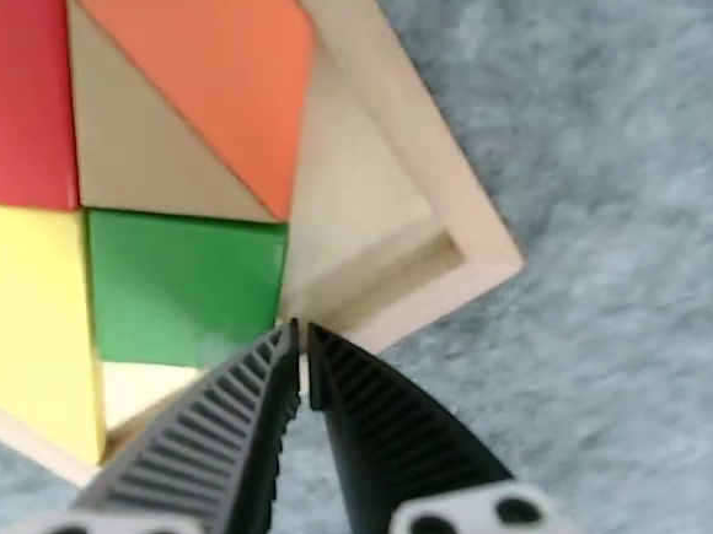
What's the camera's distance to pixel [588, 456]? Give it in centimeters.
It's 16.2 cm away.
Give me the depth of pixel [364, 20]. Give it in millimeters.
Roughly 77 mm from the viewpoint.
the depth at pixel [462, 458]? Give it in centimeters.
Roughly 8.6 cm.
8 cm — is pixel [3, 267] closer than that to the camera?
no
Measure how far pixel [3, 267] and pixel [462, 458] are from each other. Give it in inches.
Around 3.3 in, point to point.
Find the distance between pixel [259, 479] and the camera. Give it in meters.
The depth is 0.090 m.
